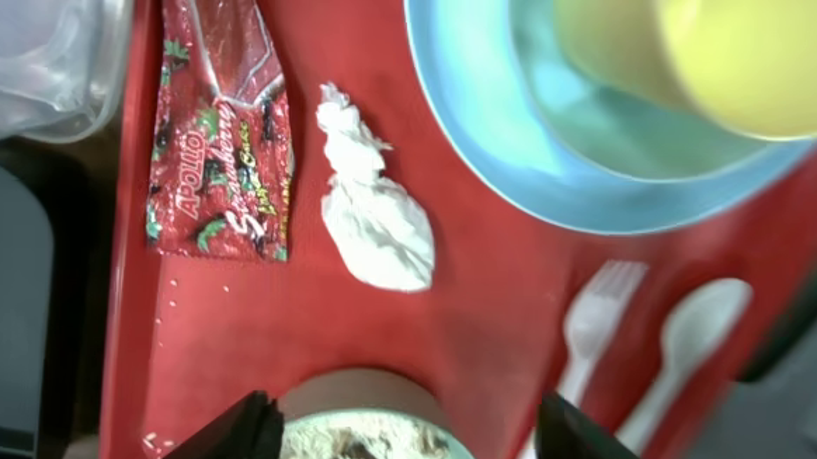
how far is the white spoon located at (702,320) off the gripper centerline, left or right in cm?
=> Estimate: 14.7 cm right.
Give me the side offset to the yellow cup, measured from the fingertips. (in cm)
=> That's 5.4 cm right.
Which way, up or down in its own camera frame, should the end effector shift to point directly at the red snack wrapper?
=> Up in the wrist-cam view.
TCP to the white tissue, side/vertical/depth components in cm?
=> About 1.3 cm left, 0.5 cm up and 9.7 cm forward.
wrist cam: the yellow cup above or below the jaws' center line, how far
(in cm)
=> That's 7.0 cm up, gripper frame.
Work out how far left or right the red snack wrapper is from the claw. (in cm)
=> About 7.6 cm left, I think.
